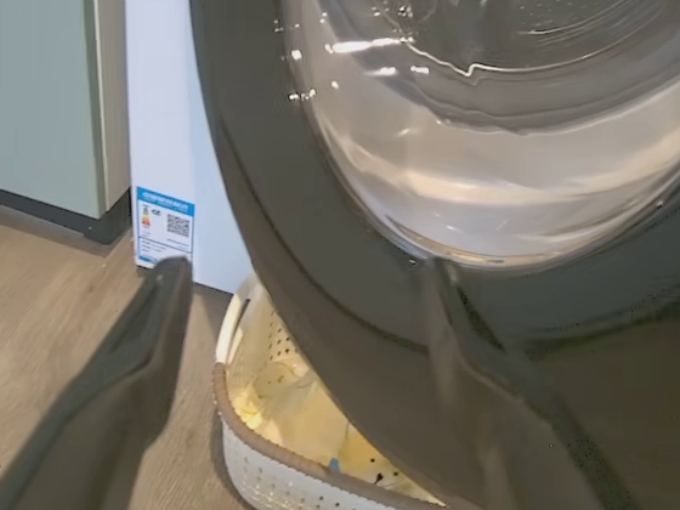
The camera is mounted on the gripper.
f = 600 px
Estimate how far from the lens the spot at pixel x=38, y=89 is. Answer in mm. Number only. 552
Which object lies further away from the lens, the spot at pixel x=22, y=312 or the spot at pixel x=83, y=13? spot at pixel x=22, y=312
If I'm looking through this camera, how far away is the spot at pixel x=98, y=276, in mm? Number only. 718
